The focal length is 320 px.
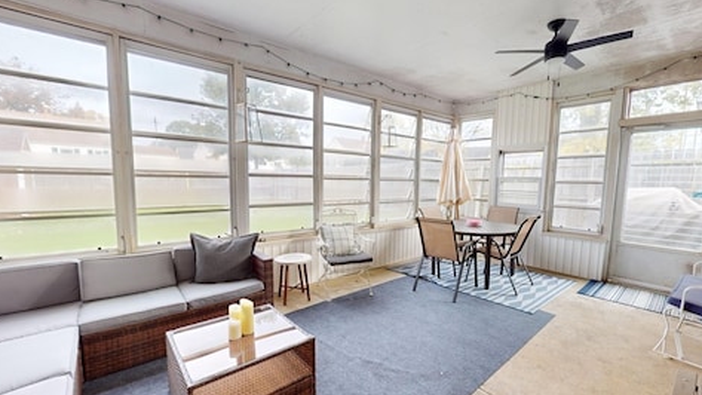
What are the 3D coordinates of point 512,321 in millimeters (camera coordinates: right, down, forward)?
(1587, 1213, 2921)

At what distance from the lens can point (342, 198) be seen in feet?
14.6

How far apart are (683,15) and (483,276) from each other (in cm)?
340

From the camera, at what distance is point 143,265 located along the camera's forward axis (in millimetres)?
2771

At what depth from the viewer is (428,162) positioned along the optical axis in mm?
5501

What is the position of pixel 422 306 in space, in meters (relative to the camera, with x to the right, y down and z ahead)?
(0.79, 1.19, 3.32)

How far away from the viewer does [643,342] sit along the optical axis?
2.50 m

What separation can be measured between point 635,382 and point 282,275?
127 inches

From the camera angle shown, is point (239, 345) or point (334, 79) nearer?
point (239, 345)

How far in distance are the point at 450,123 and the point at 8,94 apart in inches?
215

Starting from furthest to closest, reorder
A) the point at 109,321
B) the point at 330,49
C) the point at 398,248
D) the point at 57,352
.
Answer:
the point at 398,248 > the point at 330,49 > the point at 109,321 > the point at 57,352

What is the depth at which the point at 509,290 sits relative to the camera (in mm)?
3757

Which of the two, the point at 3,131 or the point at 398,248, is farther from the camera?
the point at 398,248

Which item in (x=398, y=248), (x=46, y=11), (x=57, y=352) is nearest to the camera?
(x=57, y=352)

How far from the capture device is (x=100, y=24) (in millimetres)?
2799

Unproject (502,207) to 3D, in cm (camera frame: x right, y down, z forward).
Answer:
(245, 17, 491)

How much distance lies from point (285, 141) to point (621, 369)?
3784 millimetres

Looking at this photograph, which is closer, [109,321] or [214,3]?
[109,321]

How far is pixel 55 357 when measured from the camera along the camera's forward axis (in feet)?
5.77

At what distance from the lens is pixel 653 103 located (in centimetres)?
374

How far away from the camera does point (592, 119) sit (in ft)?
13.8

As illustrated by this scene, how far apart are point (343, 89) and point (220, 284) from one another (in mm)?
2832

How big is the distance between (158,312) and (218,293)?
0.44 meters
